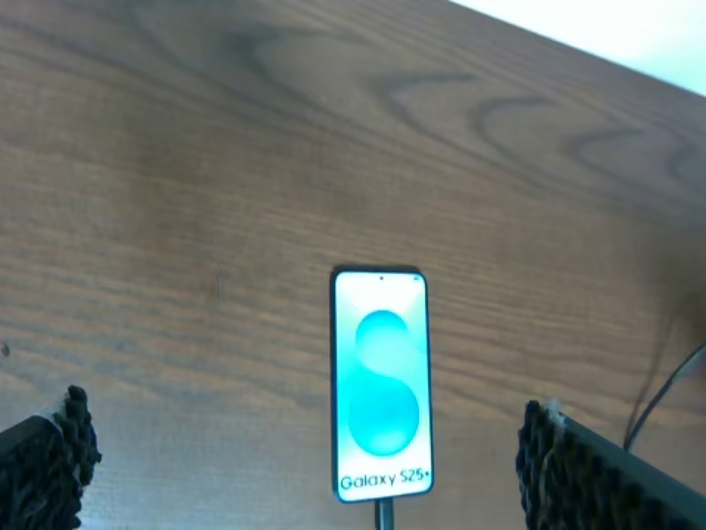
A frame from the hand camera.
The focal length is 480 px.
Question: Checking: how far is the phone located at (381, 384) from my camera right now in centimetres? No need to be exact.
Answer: 34

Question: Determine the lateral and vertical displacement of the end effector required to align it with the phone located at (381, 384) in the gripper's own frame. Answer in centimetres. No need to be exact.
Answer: right by 5, then down by 15

